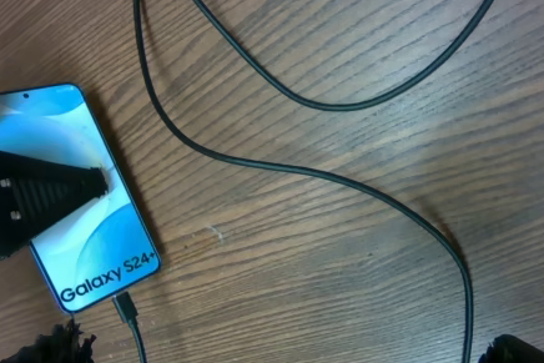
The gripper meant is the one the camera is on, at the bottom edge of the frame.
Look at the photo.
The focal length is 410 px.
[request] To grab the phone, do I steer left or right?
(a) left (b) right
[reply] a
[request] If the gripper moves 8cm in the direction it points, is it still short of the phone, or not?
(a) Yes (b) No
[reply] a
